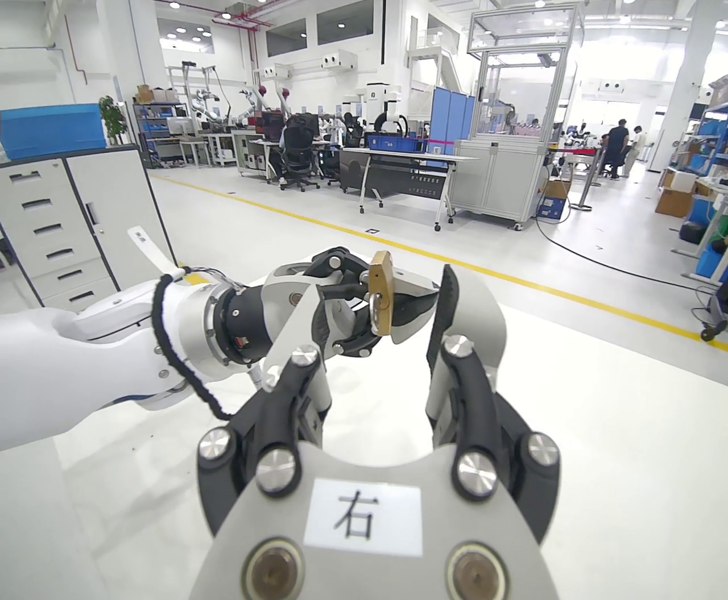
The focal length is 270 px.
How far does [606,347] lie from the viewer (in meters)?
0.411

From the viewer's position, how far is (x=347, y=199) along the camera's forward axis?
3.924 m

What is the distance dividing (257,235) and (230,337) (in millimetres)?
2785

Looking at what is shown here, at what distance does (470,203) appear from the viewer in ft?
10.225

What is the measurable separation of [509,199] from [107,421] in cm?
333.3

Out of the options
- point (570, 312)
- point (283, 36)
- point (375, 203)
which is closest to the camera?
point (570, 312)

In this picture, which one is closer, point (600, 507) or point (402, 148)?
point (600, 507)

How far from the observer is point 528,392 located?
0.347 m

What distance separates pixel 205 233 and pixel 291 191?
1.813 meters

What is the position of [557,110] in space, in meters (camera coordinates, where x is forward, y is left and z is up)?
(2.372, -1.702, 1.541)

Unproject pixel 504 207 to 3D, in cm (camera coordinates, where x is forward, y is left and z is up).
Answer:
(294.4, -147.4, 79.5)

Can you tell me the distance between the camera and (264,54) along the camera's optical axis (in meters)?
5.988

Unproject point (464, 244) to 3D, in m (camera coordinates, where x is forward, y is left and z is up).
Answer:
(2.579, -0.912, 0.343)

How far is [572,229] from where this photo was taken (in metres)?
2.943

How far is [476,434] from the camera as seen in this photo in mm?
66

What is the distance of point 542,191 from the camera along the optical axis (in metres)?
3.001

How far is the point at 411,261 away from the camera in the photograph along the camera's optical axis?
2.265 m

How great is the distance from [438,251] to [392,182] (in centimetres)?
120.2

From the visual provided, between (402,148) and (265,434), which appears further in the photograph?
(402,148)

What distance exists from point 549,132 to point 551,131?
37 mm

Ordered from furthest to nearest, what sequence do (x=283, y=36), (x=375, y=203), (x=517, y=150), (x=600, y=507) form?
(x=283, y=36) > (x=375, y=203) > (x=517, y=150) > (x=600, y=507)

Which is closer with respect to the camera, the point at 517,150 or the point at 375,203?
the point at 517,150

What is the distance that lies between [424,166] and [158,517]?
312.2cm
